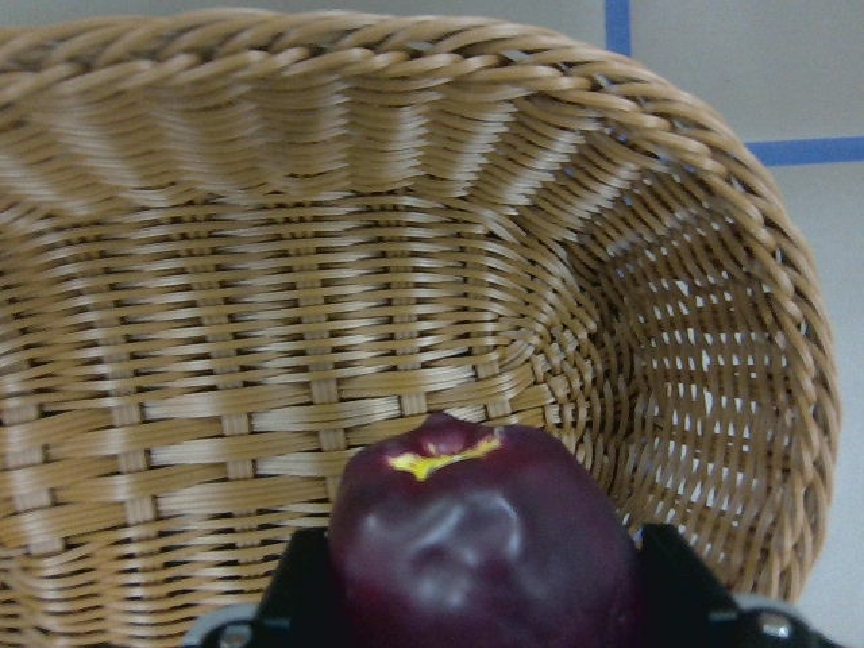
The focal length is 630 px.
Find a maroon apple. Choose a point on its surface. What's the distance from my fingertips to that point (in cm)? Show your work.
Where the fingertips would meet: at (481, 552), depth: about 16.0 cm
Maroon apple: at (475, 539), depth: about 13.6 cm
Ahead = object depth - fingertip depth = 13.6 - 16.0 = -2.4 cm
Right of the fingertips: about -0.3 cm
Down from the fingertips: about -1.2 cm
Total distance = sqrt(ahead^2 + right^2 + down^2) = sqrt((-2.4)^2 + (-0.3)^2 + (-1.2)^2) = 2.7 cm
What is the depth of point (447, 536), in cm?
13.6
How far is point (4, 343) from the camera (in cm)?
19.9
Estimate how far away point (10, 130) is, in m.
0.157
